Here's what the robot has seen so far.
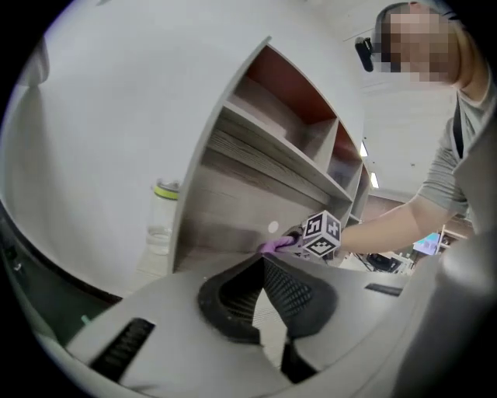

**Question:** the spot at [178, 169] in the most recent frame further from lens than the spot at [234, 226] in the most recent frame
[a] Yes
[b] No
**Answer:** b

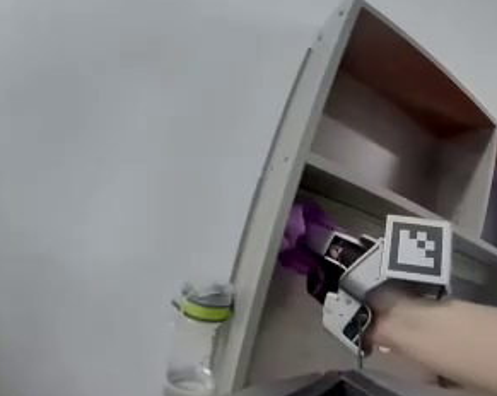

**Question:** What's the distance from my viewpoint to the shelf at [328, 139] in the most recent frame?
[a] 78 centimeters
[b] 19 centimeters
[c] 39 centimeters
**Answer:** c

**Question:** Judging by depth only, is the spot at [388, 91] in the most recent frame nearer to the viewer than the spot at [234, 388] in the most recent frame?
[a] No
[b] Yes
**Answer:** a

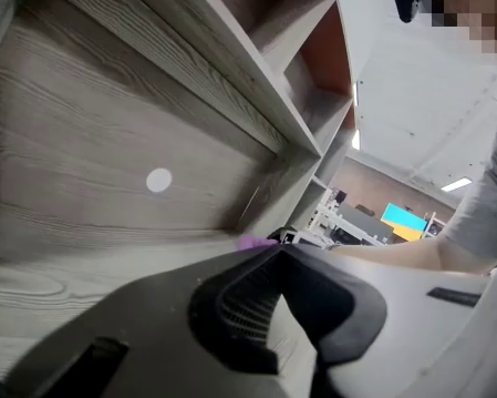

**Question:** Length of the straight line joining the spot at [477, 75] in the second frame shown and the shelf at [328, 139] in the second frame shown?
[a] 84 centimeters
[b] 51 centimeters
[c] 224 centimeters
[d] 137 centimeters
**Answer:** b

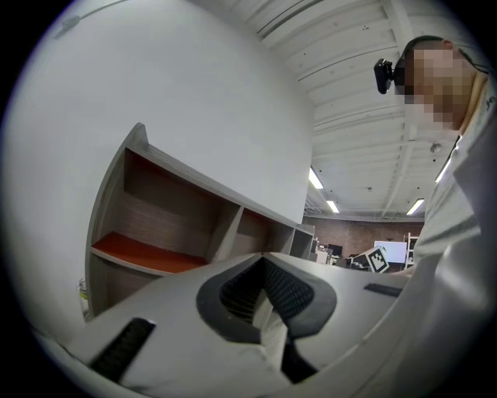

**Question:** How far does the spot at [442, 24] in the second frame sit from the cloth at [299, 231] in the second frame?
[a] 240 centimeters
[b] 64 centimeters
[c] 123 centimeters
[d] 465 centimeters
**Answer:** b

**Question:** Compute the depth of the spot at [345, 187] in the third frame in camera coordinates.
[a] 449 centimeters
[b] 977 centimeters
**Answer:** a

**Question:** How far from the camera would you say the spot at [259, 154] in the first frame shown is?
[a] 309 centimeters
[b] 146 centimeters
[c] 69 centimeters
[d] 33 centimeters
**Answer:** d

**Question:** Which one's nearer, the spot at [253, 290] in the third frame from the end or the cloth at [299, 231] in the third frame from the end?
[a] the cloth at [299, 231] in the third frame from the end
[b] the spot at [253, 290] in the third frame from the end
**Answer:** b

